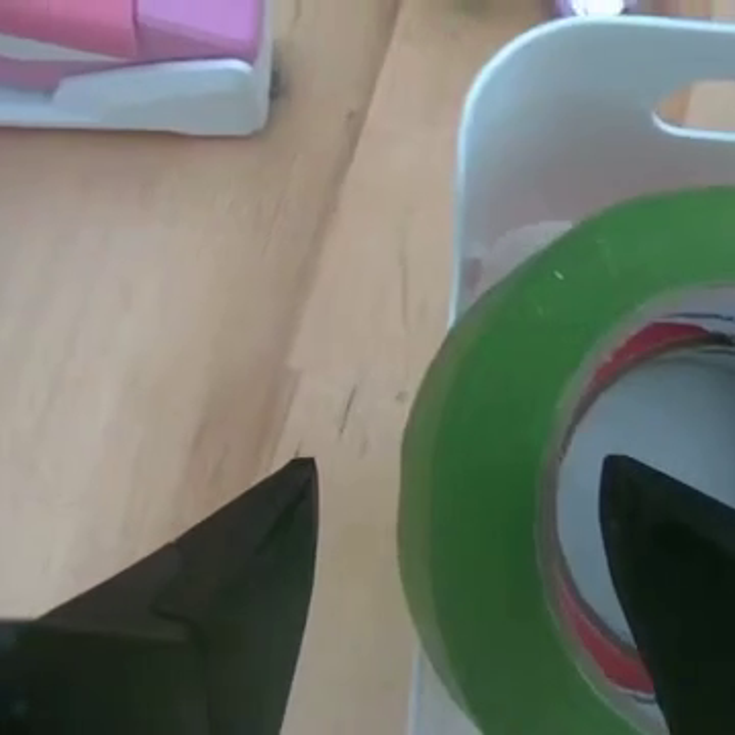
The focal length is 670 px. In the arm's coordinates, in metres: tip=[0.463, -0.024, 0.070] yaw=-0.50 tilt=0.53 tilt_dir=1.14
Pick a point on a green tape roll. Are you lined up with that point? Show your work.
Green tape roll: at (470, 470)
Going straight down, the gripper lands at: (467, 484)
Offset right in the image ≈ 0.000 m
Offset up in the image ≈ 0.002 m
Image right, in the arm's axes = (cos(yaw), sin(yaw)) = (cos(-0.50), sin(-0.50)) = (0.878, -0.479)
Image up, in the arm's axes = (-sin(yaw), cos(yaw)) = (0.479, 0.878)
Move = offset right * image right + offset up * image up = 0.000 * (0.878, -0.479) + 0.002 * (0.479, 0.878) = (0.001, 0.002) m
New position = tip + move = (0.463, -0.024) + (0.001, 0.002) = (0.464, -0.022) m
Distance to move = sqrt(0.001^2 + 0.002^2) = 0.002 m
Lined up (within 0.02 m)? 0.002 < 0.02, so yes
